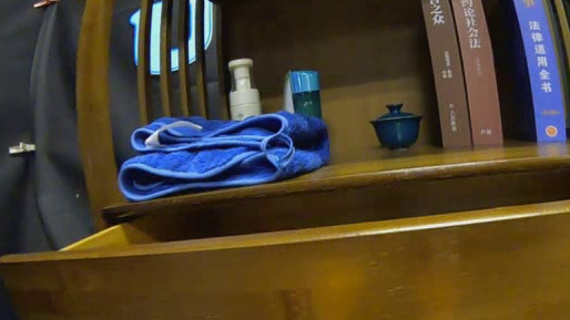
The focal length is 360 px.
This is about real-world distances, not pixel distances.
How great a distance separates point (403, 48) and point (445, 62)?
0.194 m

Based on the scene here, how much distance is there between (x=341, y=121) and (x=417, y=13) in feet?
0.849

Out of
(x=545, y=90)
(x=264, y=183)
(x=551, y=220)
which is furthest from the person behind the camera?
(x=545, y=90)

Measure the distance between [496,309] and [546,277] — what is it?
0.027 m

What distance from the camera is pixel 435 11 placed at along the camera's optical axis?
1.297 ft

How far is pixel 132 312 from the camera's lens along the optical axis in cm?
16.8

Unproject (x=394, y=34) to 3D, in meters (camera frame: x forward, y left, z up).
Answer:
(0.575, -0.170, 0.254)

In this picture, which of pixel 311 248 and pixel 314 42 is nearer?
pixel 311 248

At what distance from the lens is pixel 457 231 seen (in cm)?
12.2

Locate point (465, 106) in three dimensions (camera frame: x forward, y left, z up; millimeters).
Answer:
(392, -208, 80)

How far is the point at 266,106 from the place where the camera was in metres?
0.646

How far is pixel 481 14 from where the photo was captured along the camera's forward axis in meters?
0.374

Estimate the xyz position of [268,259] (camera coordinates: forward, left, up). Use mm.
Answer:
(144, 8, -46)

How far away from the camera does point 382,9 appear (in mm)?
578

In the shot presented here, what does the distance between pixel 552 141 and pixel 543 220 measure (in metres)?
0.304

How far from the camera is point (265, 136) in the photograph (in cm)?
32.6

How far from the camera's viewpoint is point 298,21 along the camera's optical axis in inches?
24.49

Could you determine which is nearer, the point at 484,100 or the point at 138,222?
the point at 138,222

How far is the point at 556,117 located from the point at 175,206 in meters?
0.421

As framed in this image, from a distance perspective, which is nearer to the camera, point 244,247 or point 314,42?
point 244,247

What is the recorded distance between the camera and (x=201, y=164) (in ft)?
1.023

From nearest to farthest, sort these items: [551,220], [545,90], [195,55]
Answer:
[551,220], [545,90], [195,55]

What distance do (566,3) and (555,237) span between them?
443mm
